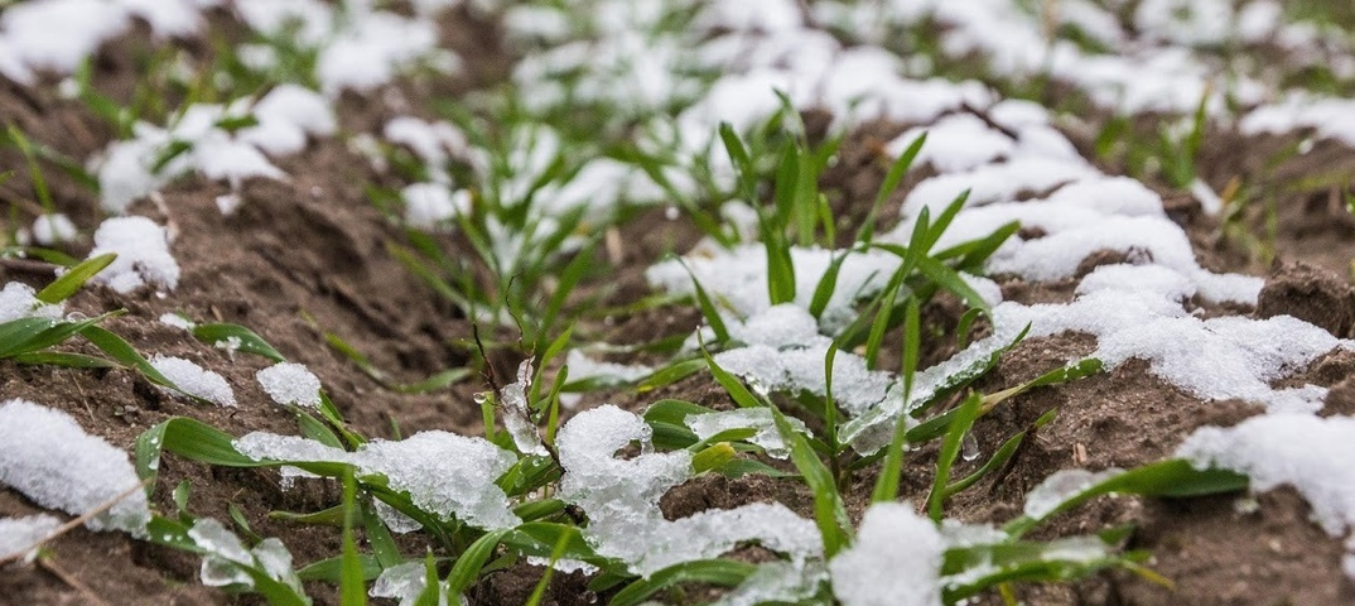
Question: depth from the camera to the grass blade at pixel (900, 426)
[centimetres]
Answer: 35.3

